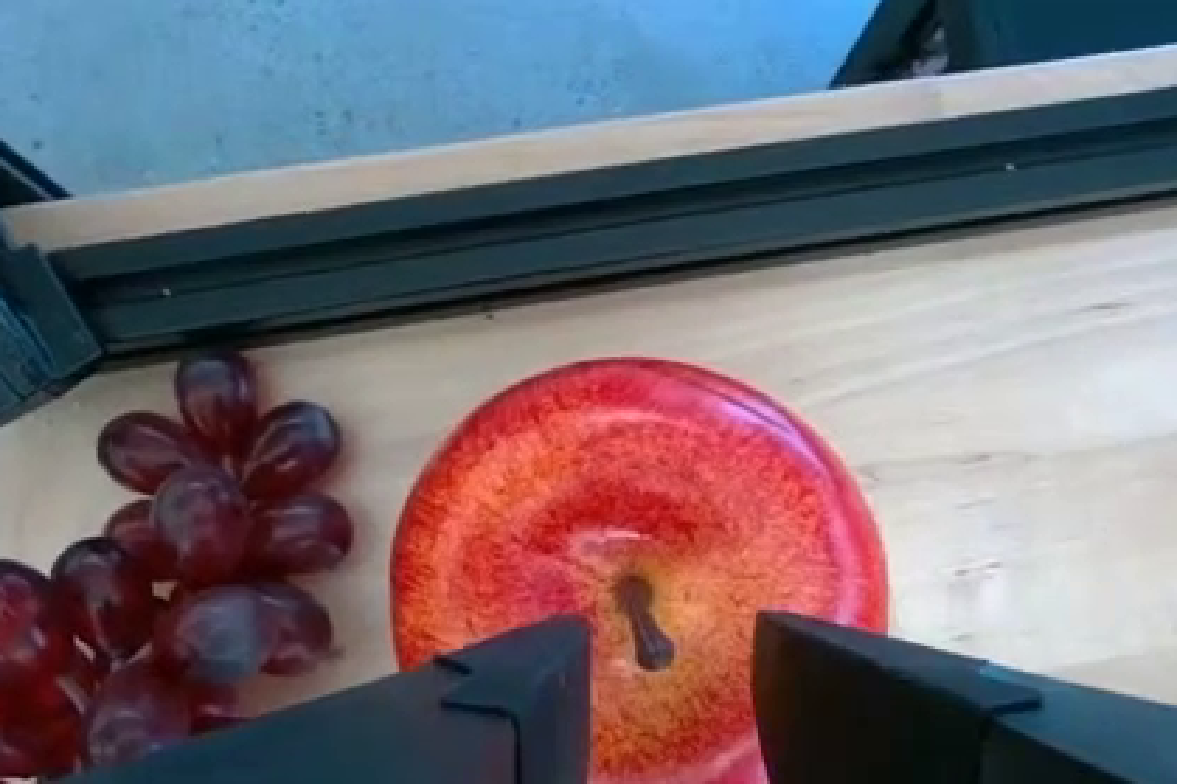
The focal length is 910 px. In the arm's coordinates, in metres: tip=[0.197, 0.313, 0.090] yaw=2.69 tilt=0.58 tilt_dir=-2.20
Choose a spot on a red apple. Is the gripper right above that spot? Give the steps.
Red apple: at (636, 501)
Where the gripper would land: (643, 674)
Gap right in the image ≈ -0.002 m
Gap up in the image ≈ 0.024 m
Image right, in the arm's axes = (cos(yaw), sin(yaw)) = (cos(2.69), sin(2.69)) = (-0.900, 0.436)
Image up, in the arm's axes = (-sin(yaw), cos(yaw)) = (-0.436, -0.900)
Move = gap right · image right + gap up · image up = -0.002 · (-0.900, 0.436) + 0.024 · (-0.436, -0.900) = (-0.009, -0.022) m
New position = tip + move = (0.197, 0.313) + (-0.009, -0.022) = (0.188, 0.291) m
Length of the move = √((-0.009)² + (-0.022)²) = 0.024 m
Lined up (within 0.02 m)? 0.024 ≥ 0.02, so no
